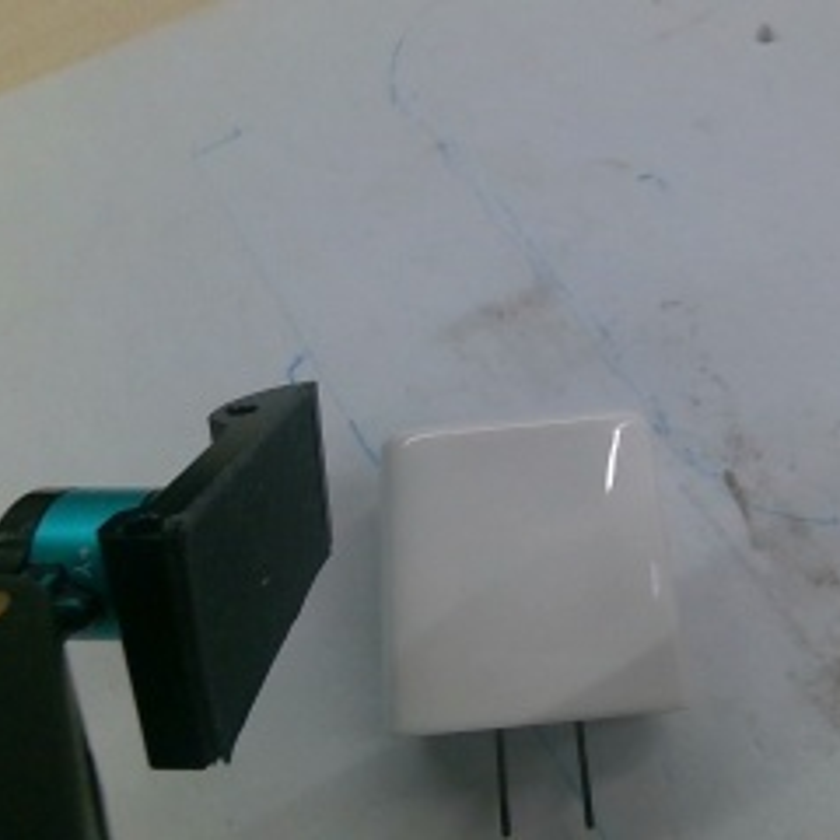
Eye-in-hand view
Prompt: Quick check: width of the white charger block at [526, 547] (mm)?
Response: 44 mm

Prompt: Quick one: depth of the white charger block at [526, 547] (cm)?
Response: 12.0 cm

